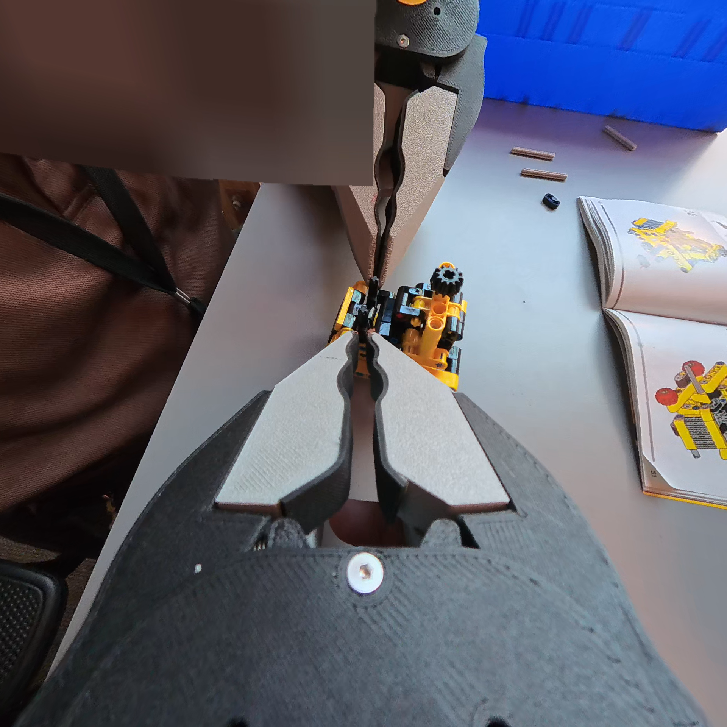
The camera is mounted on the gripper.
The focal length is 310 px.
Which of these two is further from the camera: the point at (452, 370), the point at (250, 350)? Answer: the point at (250, 350)
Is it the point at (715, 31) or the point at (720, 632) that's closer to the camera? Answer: the point at (720, 632)
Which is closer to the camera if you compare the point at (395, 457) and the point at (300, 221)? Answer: the point at (395, 457)
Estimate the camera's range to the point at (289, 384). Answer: 3.9 inches
